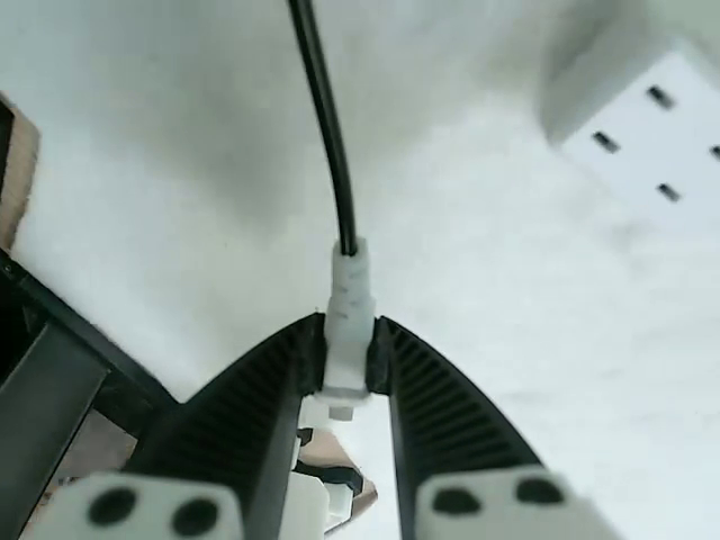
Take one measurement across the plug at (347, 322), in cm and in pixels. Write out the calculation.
Actual size ~ 1.2 cm
Endpoints: (325, 320), (374, 325)
Size in pixels = sqrt((374 - 325)**2 + (325 - 320)**2) = 49 px
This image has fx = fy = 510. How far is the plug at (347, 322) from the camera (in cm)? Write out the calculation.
Distance = focal length * actual size / size in pixels = 510 * 1.2 / 49 = 12.5 cm
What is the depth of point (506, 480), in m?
0.08
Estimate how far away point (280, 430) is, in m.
0.10
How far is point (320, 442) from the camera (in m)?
0.26
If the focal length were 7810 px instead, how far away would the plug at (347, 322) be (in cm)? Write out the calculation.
Distance = focal length * actual size / size in pixels = 7810 * 1.2 / 49 = 191.3 cm
